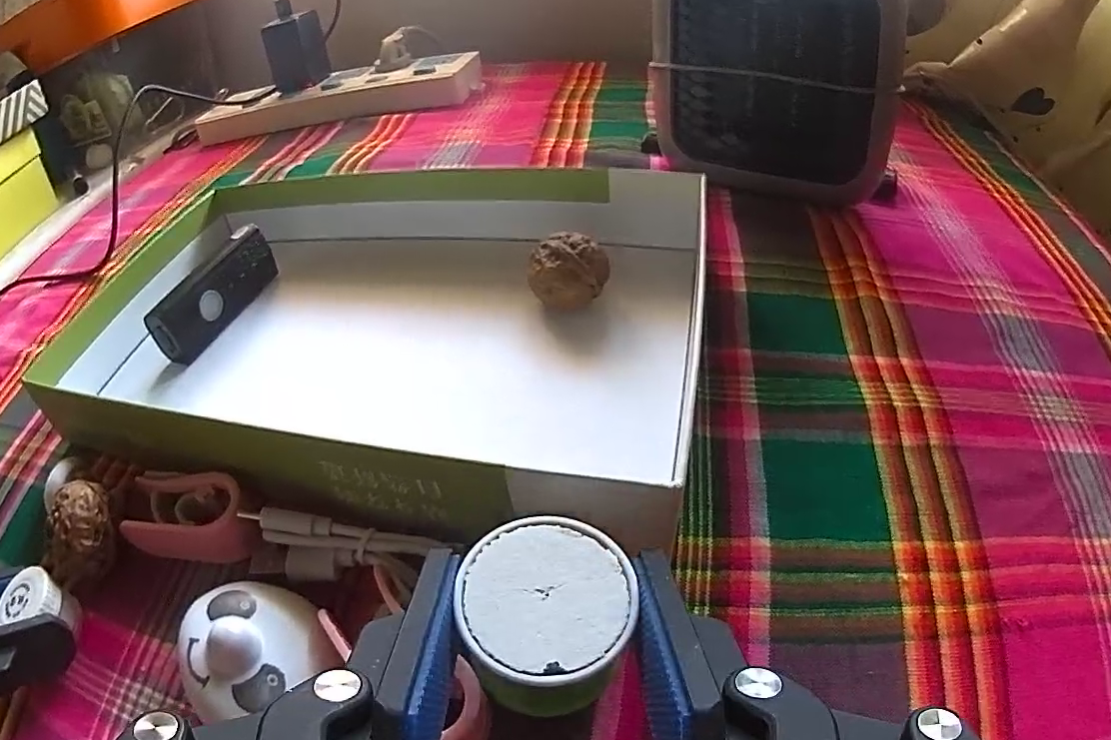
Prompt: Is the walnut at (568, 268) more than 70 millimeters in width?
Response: Nope.

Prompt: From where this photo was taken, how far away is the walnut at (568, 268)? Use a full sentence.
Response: The walnut at (568, 268) appears at a camera distance of 205 millimeters.

